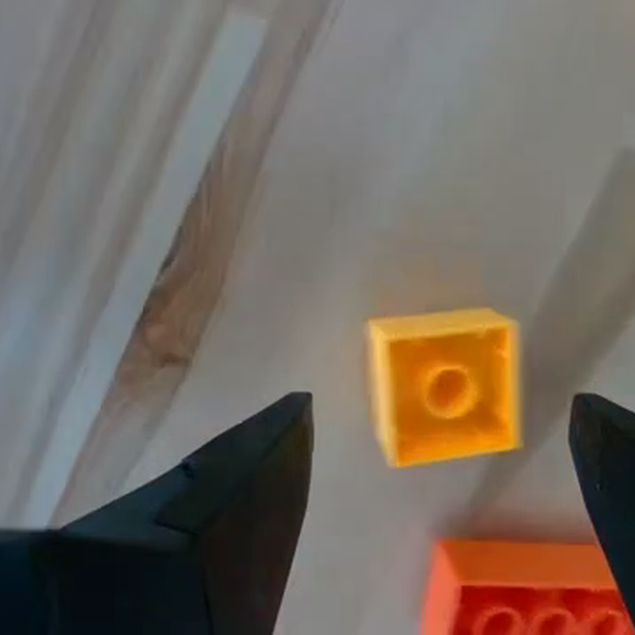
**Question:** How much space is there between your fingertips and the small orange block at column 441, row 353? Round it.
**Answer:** 1 in

